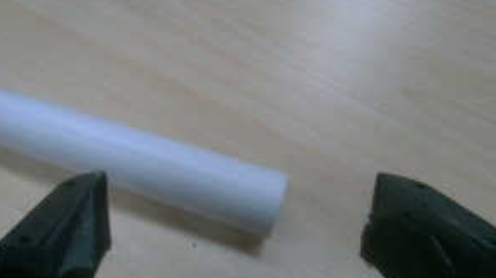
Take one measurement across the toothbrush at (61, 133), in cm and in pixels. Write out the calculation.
True size: about 2.4 cm
Edge pixels: (53, 163), (69, 110)
Size in the image = sqrt((69 - 53)^2 + (163 - 110)^2) = 55 px
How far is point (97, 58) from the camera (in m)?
0.20
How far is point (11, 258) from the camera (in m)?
0.06
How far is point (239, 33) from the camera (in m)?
0.21
